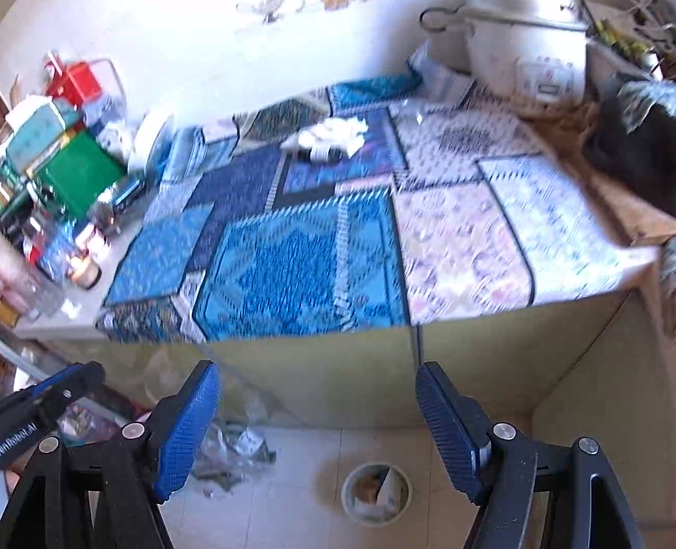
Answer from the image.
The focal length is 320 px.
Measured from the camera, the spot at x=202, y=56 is 20.4 inches away.
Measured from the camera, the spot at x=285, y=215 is 15.4 inches away.
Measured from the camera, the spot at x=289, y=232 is 14.4 inches away.
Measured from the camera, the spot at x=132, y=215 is 21.1 inches away.
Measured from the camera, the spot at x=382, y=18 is 18.2 inches away.
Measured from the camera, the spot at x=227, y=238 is 15.4 inches away.
